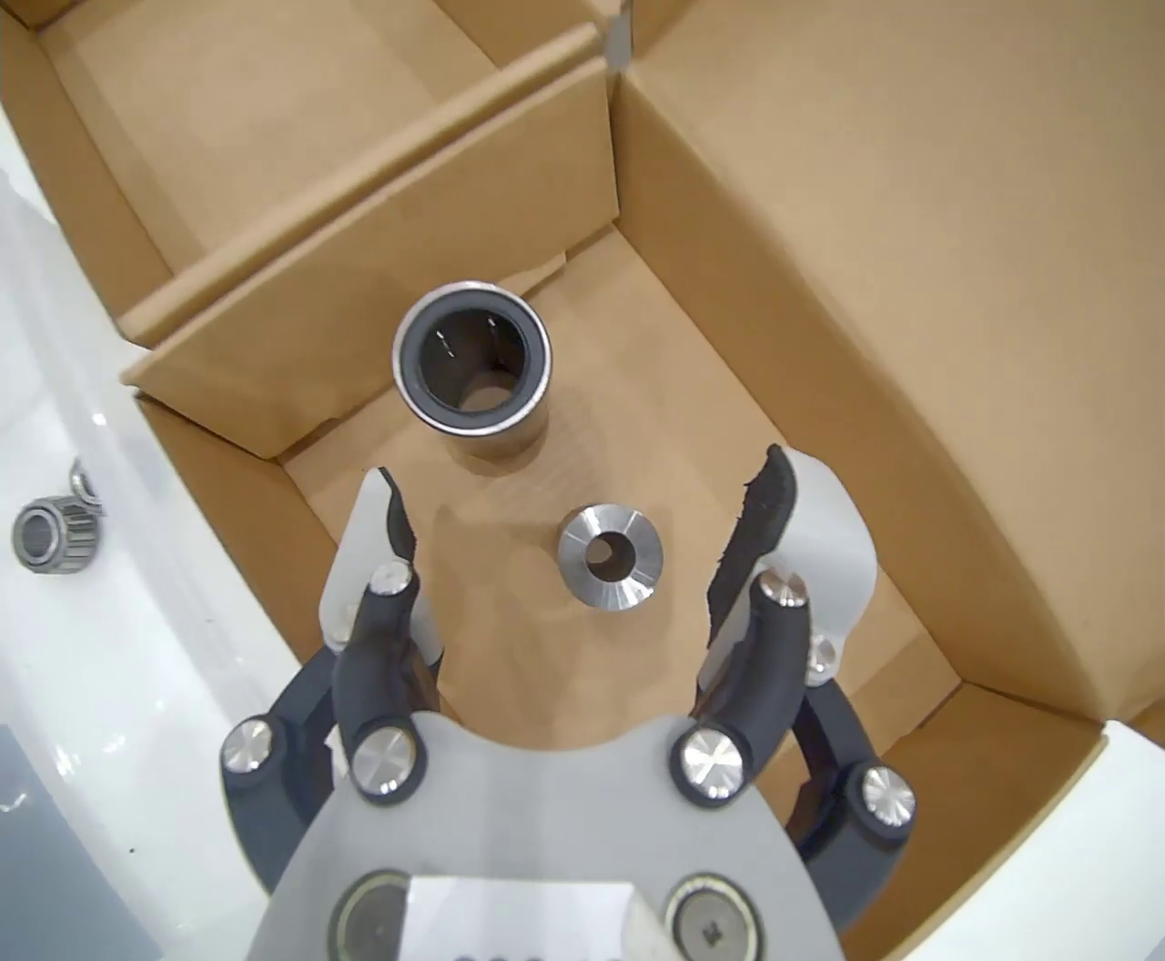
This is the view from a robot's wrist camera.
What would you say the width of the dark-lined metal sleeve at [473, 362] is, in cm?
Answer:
I'd estimate 5.1 cm.
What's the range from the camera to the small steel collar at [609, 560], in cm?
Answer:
Looks like 16.3 cm.
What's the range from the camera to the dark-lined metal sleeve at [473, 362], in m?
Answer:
About 0.181 m.
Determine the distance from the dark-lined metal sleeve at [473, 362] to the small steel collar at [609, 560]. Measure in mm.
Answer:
Around 96 mm.
